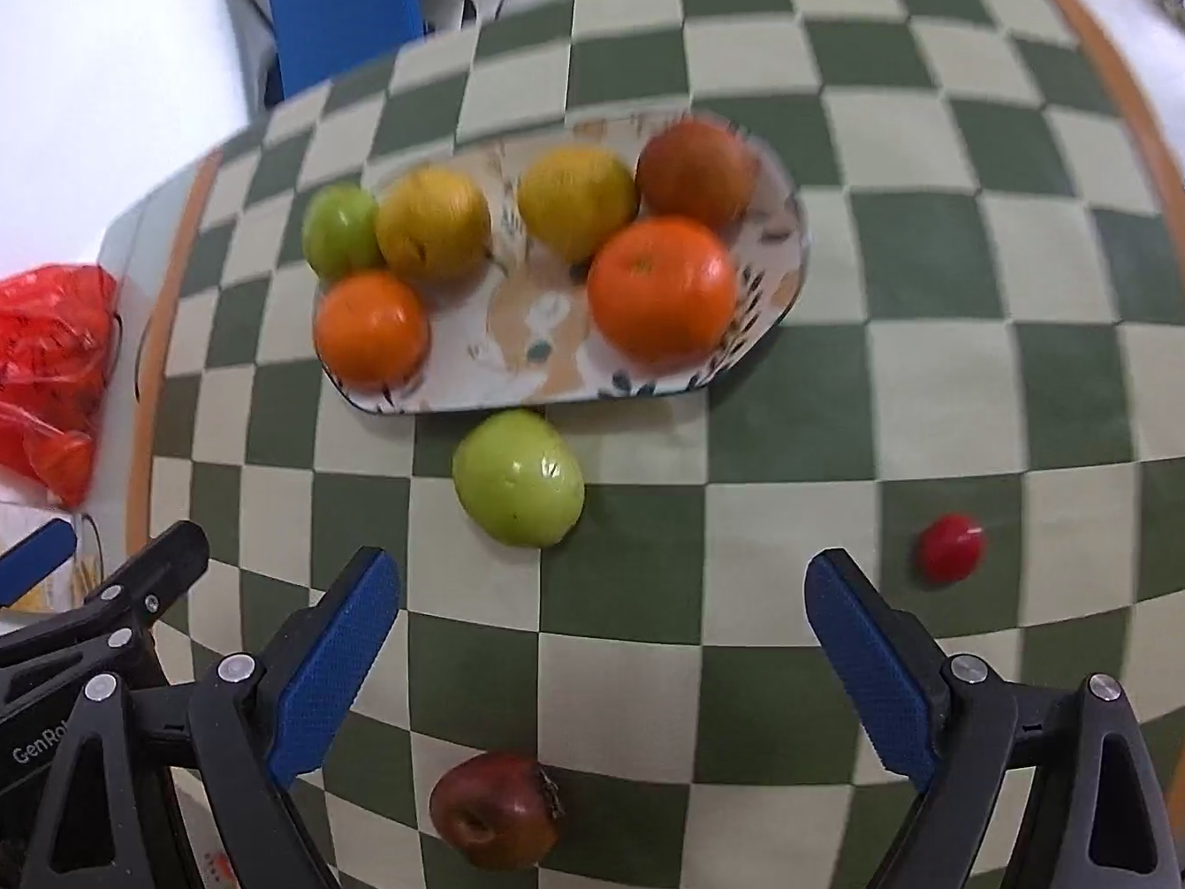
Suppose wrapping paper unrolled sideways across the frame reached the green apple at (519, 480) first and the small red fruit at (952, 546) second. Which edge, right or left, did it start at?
left

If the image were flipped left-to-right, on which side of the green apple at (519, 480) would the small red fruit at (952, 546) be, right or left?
left

